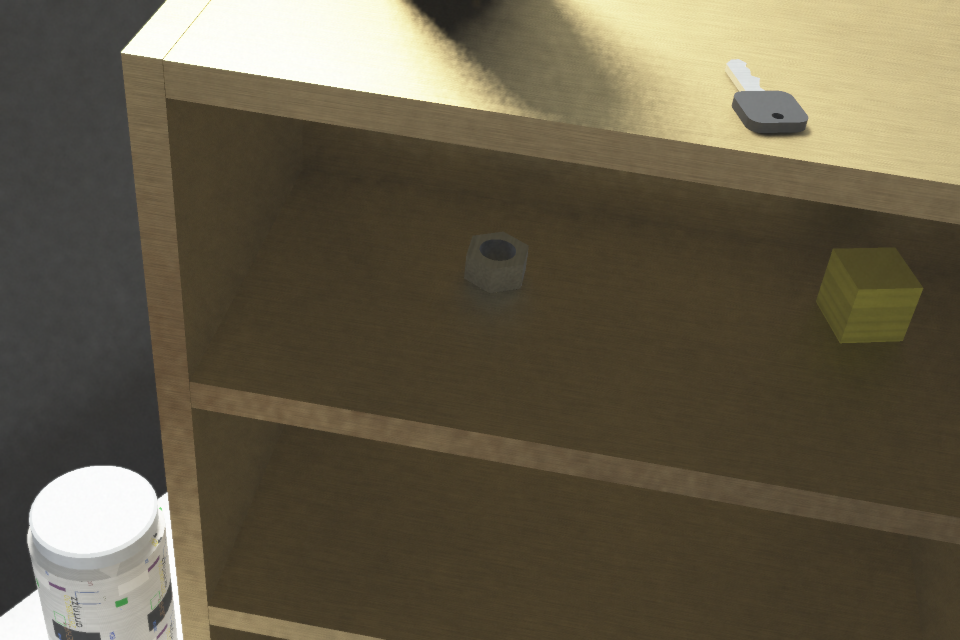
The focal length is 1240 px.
> Tell me how far into the scene the jar seen at (102, 557) sits, measured from the camera. Answer in centimeters. No need to be exact.
77 cm
> If you measured from the camera, would the key seen at (763, 104) or the spot at pixel (685, 275) be closer?
The key seen at (763, 104)
> Depth check: is the spot at pixel (866, 44) in front of the spot at pixel (747, 203) from the camera's point of view? Answer yes or no.
Yes
